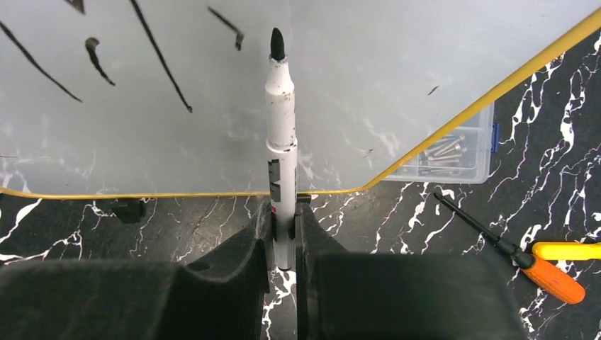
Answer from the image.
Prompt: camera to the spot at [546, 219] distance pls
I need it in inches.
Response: Approximately 13.0 inches

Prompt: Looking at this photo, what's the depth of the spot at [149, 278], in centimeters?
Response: Approximately 3.3 centimeters

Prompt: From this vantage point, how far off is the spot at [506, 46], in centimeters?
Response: Approximately 8.6 centimeters

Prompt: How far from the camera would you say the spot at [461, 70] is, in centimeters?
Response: Approximately 9.7 centimeters

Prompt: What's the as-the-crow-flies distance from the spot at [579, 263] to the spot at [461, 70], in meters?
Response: Approximately 0.377 meters

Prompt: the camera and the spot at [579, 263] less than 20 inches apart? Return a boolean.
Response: True

